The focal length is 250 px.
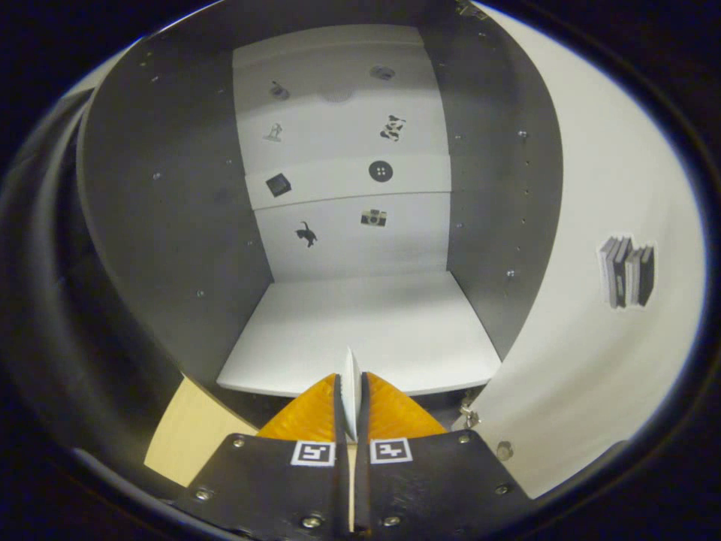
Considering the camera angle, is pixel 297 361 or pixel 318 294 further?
pixel 318 294

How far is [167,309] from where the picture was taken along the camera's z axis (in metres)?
0.18

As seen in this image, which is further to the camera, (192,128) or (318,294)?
(318,294)

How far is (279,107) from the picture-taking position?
0.986 feet

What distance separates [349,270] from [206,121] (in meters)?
0.38

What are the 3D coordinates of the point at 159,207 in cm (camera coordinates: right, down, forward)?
(-19.8, -7.6, 17.6)

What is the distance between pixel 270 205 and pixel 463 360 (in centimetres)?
39.1

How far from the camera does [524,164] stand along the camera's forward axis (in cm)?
15.8

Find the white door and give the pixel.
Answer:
[586, 300]

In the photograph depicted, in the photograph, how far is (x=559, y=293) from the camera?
0.12m

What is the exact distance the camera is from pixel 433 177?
0.36 meters

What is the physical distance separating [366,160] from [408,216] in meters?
0.13

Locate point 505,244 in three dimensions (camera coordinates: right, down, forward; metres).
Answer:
(0.150, -0.032, 0.222)

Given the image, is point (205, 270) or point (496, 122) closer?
point (496, 122)

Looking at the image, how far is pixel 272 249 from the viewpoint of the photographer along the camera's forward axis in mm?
434

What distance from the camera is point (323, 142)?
33.9 cm

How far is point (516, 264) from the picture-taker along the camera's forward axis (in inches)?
8.09

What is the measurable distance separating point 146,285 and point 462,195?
1.325 feet
